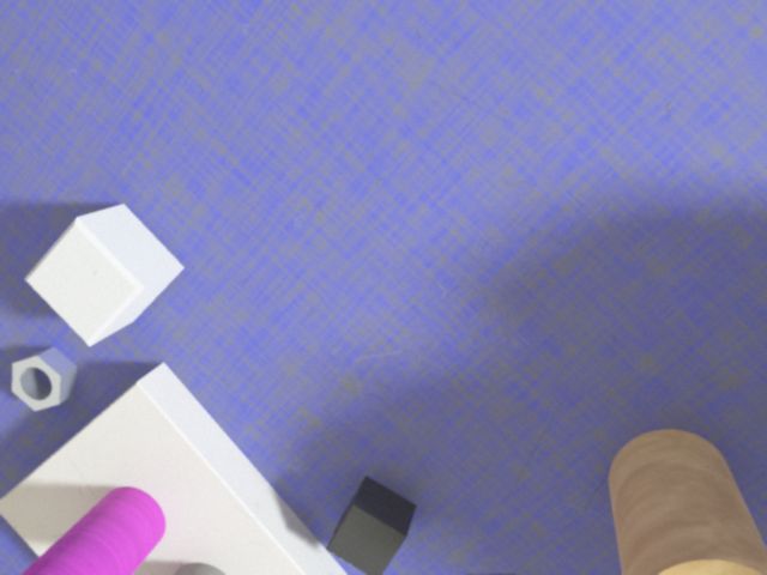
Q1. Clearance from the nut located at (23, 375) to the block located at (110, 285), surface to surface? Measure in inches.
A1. Roughly 1.0 inches.

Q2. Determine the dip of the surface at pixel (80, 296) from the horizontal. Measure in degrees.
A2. Roughly 0°.

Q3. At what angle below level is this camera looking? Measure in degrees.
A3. Roughly 71°.

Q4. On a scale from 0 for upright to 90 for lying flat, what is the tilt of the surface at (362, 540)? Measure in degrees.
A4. Roughly 90°.

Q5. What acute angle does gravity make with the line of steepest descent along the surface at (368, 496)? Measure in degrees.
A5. Roughly 0°.

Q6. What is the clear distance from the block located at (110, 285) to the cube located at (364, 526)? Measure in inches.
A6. Roughly 3.1 inches.

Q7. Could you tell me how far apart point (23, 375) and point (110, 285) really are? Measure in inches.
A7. Roughly 2.3 inches.

